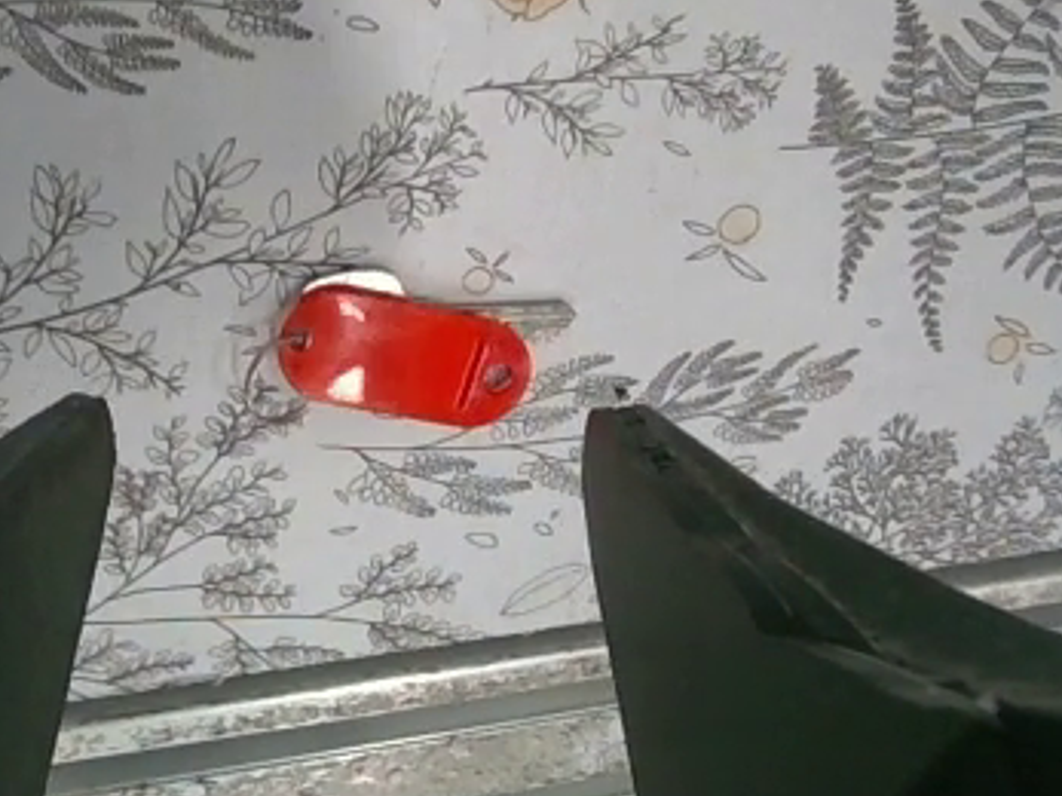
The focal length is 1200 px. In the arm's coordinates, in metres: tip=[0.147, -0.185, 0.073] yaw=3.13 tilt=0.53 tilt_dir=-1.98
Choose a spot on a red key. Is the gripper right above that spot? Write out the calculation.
Red key: at (359, 350)
Going straight down, the gripper lands at: (262, 246)
Gap right in the picture: about 0.016 m
Gap up in the picture: about -0.020 m
Picture right, in the arm's axes = (cos(yaw), sin(yaw)) = (cos(3.13), sin(3.13)) = (-1.000, 0.012)
Picture up, in the arm's axes = (-sin(yaw), cos(yaw)) = (-0.012, -1.000)
Move = gap right * picture right + gap up * picture up = 0.016 * (-1.000, 0.012) + (-0.020) * (-0.012, -1.000) = (-0.016, 0.020) m
Goal = tip + move = (0.147, -0.185) + (-0.016, 0.020) = (0.131, -0.165) m
Distance to move = sqrt((-0.016)^2 + 0.020^2) = 0.026 m
Lined up (within 0.02 m)? 0.026 >= 0.02, so no
